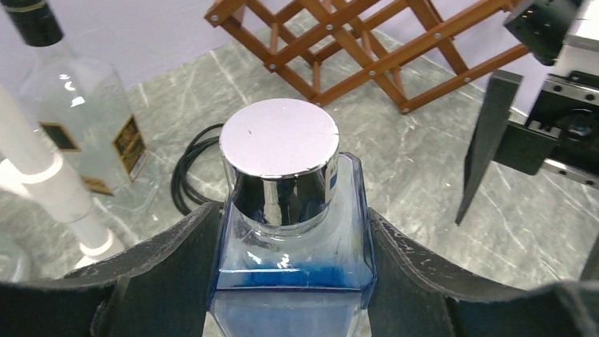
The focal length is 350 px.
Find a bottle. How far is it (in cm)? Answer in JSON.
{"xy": [294, 282], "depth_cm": 10.4}
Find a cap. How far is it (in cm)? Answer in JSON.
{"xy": [278, 140], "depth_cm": 9.5}
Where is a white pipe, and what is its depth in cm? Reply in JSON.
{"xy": [43, 178], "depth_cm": 26.4}
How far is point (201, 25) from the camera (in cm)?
62.0
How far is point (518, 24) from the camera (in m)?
0.291
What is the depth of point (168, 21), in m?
0.571
